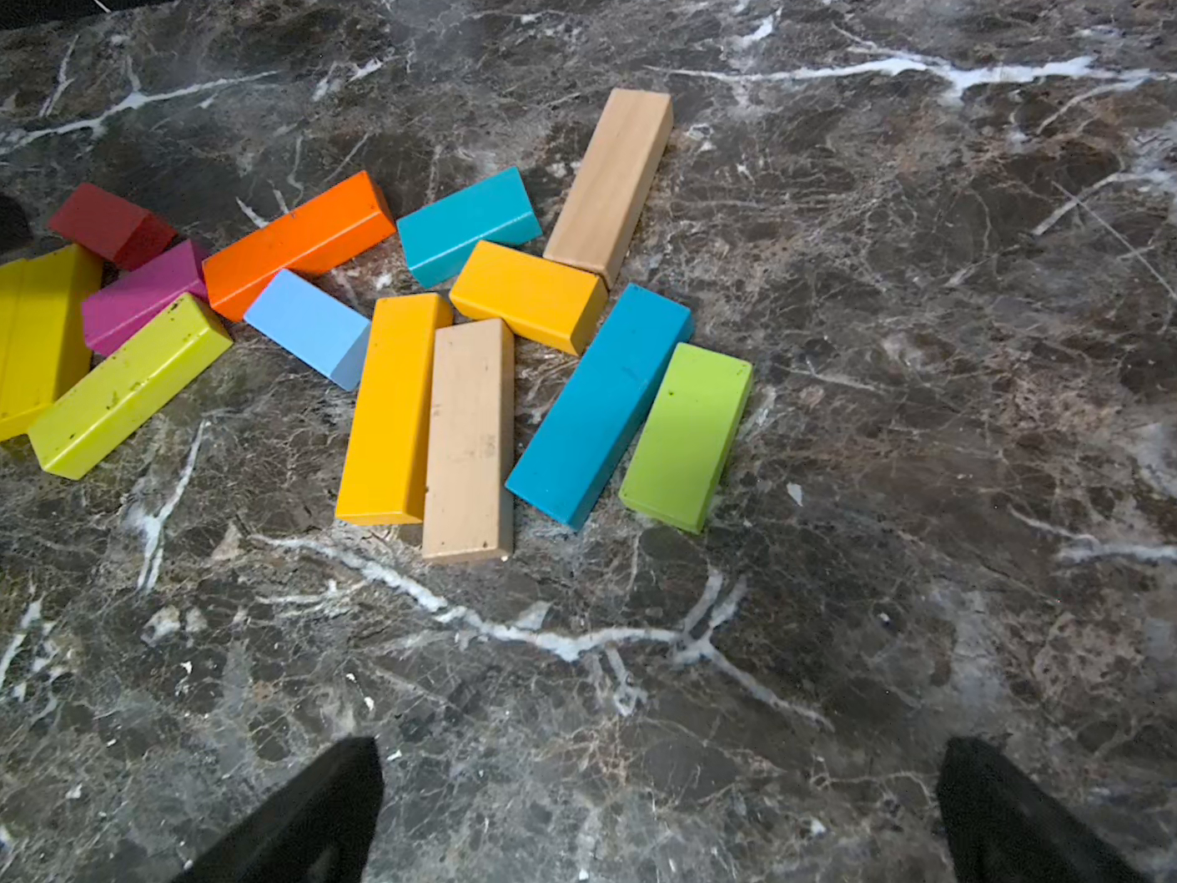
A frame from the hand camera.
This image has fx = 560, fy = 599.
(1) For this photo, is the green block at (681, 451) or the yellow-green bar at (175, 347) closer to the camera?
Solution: green block
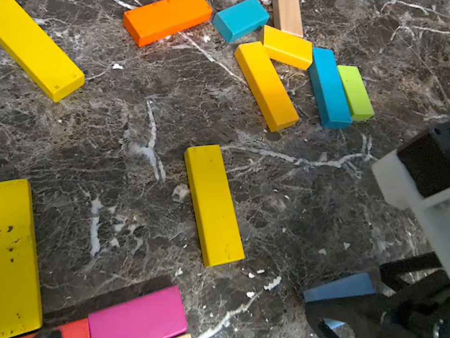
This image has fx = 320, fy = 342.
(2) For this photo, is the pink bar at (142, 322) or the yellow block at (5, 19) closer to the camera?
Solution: pink bar
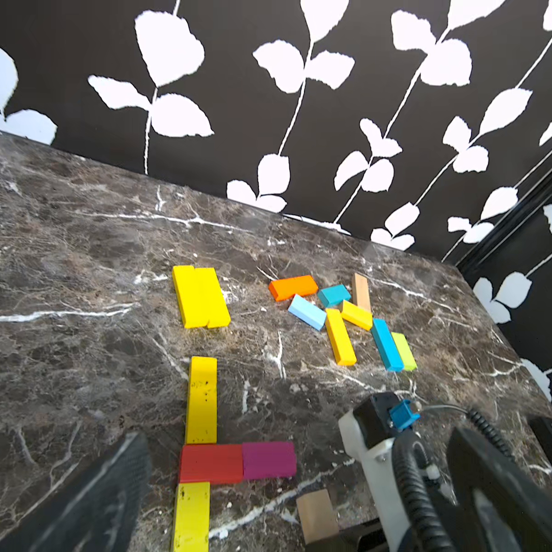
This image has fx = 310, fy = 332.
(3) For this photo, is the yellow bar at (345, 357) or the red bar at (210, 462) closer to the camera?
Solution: red bar
